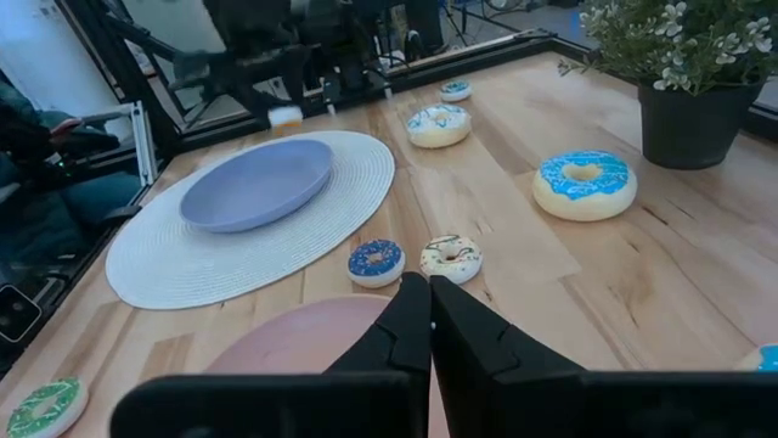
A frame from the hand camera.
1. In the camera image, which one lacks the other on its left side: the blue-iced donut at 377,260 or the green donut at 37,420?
the green donut
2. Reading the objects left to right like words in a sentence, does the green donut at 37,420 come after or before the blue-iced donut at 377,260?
before
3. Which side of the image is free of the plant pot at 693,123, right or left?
left
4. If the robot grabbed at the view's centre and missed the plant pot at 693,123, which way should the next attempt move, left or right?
right
